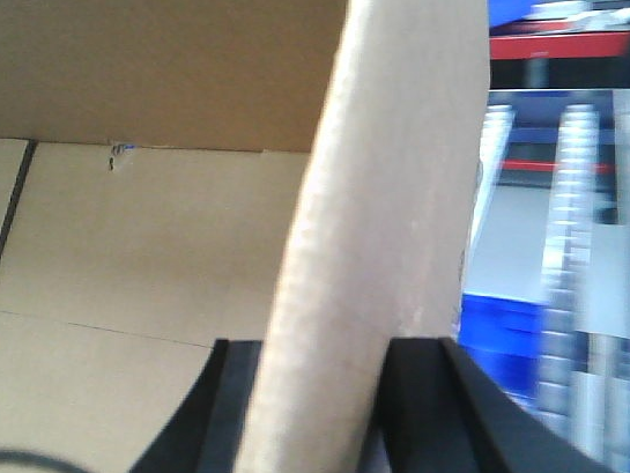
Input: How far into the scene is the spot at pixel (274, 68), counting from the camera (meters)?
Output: Around 0.265 m.
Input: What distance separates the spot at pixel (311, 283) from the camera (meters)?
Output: Around 0.075 m.
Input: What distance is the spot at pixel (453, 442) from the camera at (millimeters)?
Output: Around 82 mm.
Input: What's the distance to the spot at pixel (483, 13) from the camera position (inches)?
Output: Around 7.5 in.
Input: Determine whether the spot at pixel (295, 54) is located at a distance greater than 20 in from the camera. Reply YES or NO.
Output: NO.
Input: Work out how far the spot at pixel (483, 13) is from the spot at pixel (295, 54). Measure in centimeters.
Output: Around 8.7 cm.
